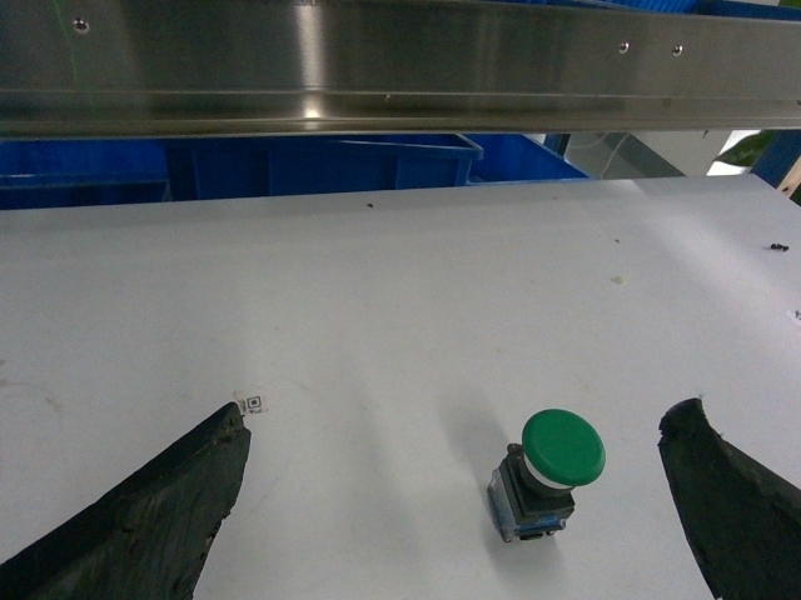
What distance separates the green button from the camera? 21.6 centimetres.
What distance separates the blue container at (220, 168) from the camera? 67.7 centimetres.
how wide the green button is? 3.6 centimetres.
